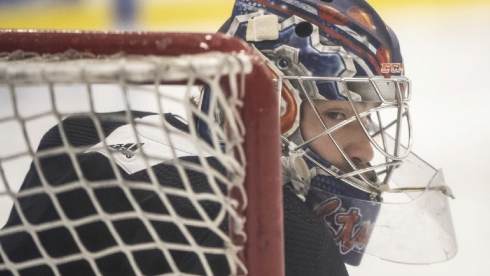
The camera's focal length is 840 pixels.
<question>How far away does the clear plastic chin visor sit from the point where this was shot? Answer in centimeters. Leave out the unit.</question>
<answer>112.2</answer>
<question>I'd like to know the width of the clear plastic chin visor. Answer in centimeters. Leave out the unit.</question>
<answer>17.5</answer>
